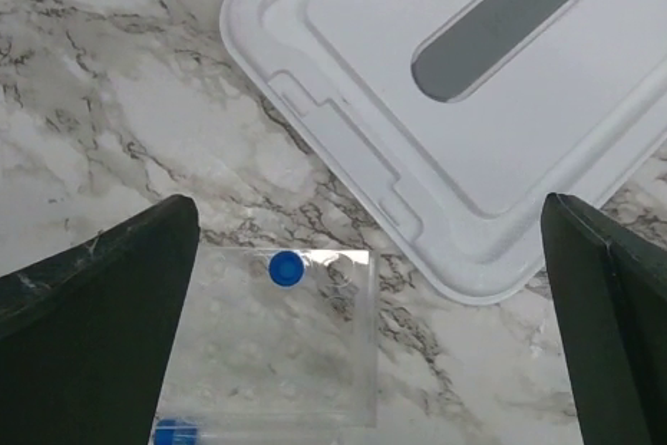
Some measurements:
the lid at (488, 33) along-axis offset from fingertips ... 17.5 cm
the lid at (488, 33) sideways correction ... right: 5.5 cm
